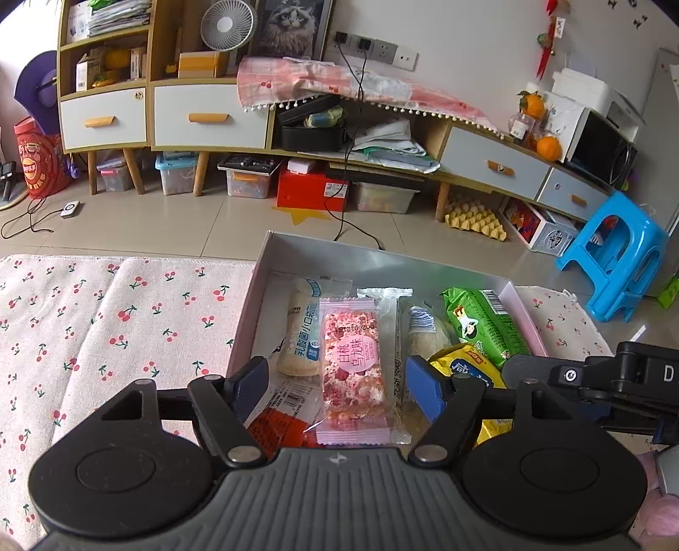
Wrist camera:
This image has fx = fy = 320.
A straight line from point column 439, row 256 to the red packet @ column 276, row 428 would be 36 inches long.
A straight line from the pink snack bar @ column 352, row 365 to the grey open box @ column 382, row 258 would be 5 inches long.
A straight line from the cherry-print cloth @ column 106, row 331 to the green pack @ column 484, row 321 would be 12 inches long.
A straight line from point column 565, row 298 to point column 498, row 91 would be 42 inches long.
A straight line from point column 282, row 181 to point column 362, row 463 would be 39 inches long.
